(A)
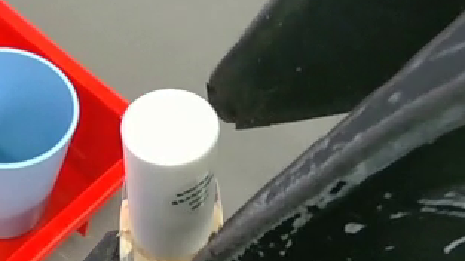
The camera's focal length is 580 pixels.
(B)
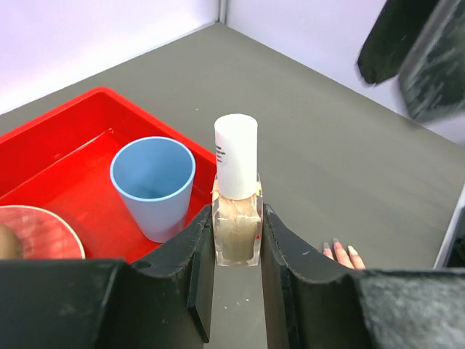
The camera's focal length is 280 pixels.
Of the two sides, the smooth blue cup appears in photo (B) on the left.
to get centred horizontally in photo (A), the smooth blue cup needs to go right.
